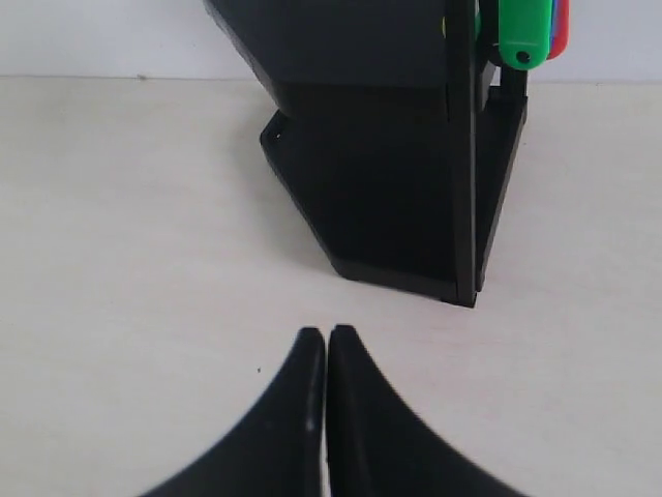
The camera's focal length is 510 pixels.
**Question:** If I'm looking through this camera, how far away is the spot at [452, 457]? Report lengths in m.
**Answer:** 0.069 metres

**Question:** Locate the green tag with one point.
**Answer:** [520, 30]

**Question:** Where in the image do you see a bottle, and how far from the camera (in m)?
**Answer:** There isn't a bottle in this view.

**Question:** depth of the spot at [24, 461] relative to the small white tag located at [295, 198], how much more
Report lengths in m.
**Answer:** I'd need a view that shows the small white tag, and this one doesn't.

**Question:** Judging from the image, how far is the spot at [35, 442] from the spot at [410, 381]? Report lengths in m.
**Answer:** 0.267 metres

